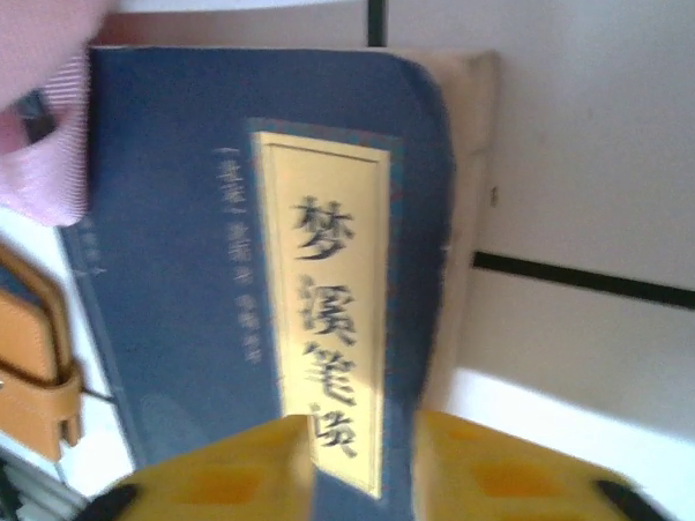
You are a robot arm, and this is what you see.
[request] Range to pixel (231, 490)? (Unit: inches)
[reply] Around 2.8 in
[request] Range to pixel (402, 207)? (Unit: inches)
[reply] Around 3.2 in
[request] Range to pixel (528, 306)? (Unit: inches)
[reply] Around 3.6 in
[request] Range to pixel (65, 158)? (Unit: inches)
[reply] Around 4.4 in
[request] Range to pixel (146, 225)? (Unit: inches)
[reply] Around 4.8 in
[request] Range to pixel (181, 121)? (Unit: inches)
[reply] Around 3.9 in
